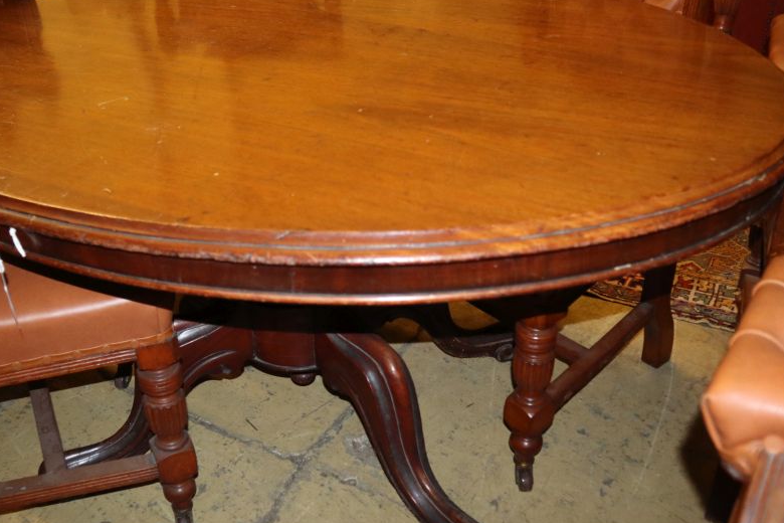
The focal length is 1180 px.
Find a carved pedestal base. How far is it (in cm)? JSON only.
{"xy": [343, 378], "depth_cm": 201.3}
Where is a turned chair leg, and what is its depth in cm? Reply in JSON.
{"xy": [169, 427], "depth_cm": 180.6}
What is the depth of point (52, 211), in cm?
137.4
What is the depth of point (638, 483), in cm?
203.5
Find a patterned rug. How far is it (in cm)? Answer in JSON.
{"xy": [694, 286], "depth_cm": 257.9}
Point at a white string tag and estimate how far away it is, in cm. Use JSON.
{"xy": [2, 264], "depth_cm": 146.2}
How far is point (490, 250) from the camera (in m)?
1.304
